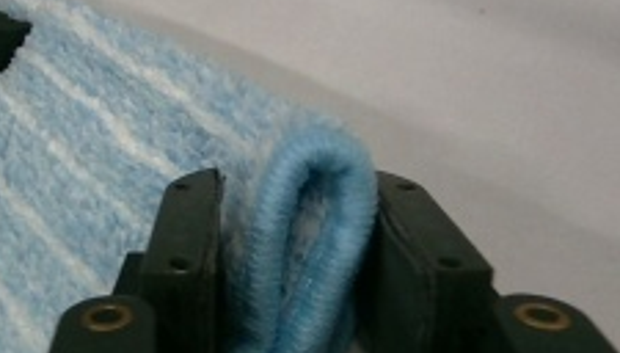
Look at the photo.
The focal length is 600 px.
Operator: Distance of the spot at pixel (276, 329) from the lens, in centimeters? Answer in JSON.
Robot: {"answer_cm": 8.7}
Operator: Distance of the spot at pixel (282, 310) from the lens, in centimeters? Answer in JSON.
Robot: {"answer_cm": 8.8}
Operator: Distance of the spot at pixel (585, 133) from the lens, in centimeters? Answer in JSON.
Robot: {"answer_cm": 11.8}
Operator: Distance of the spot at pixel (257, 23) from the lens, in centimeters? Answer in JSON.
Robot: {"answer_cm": 15.4}
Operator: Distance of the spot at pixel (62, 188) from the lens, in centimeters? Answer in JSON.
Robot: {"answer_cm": 12.1}
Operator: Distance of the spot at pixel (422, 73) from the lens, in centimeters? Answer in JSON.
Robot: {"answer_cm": 13.4}
